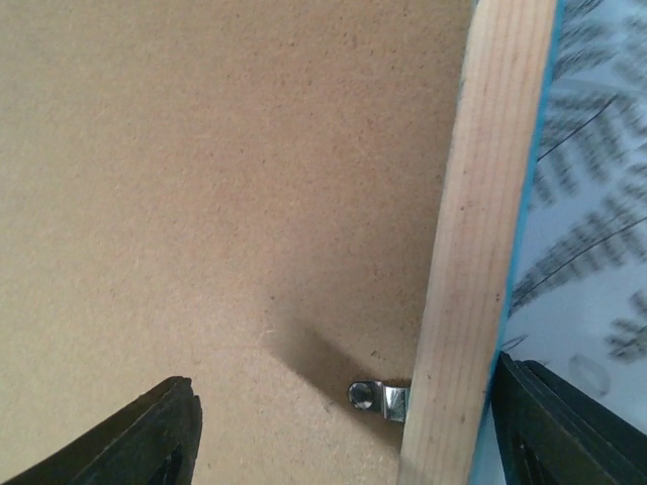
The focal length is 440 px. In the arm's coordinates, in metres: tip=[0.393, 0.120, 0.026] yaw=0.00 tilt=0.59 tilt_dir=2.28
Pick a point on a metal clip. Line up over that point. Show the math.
Metal clip: at (376, 398)
Going straight down, the gripper lands at: (374, 375)
Gap right in the picture ≈ 0.001 m
Gap up in the picture ≈ -0.005 m
Picture right, in the arm's axes = (cos(yaw), sin(yaw)) = (cos(0.00), sin(0.00)) = (1.000, 0.000)
Picture up, in the arm's axes = (-sin(yaw), cos(yaw)) = (0.000, 1.000)
Move = gap right · picture right + gap up · picture up = 0.001 · (1.000, 0.000) + (-0.005) · (0.000, 1.000) = (0.001, -0.005) m
Target = tip + move = (0.393, 0.120) + (0.001, -0.005) = (0.394, 0.115) m
Length of the move = √(0.001² + (-0.005)²) = 0.005 m
Already lined up (within 0.02 m)? 0.005 < 0.02, so yes
